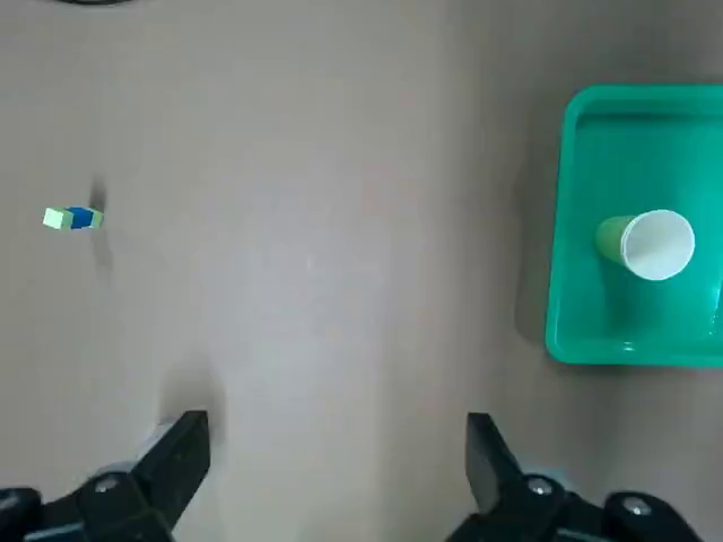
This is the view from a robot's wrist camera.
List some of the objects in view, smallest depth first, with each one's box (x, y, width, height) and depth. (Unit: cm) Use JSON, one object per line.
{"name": "white paper cup", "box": [595, 210, 100, 71], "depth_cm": 45.8}
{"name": "blue and green block", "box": [43, 207, 61, 23], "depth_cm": 52.7}
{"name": "green plastic tray", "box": [546, 85, 177, 283], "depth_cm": 52.9}

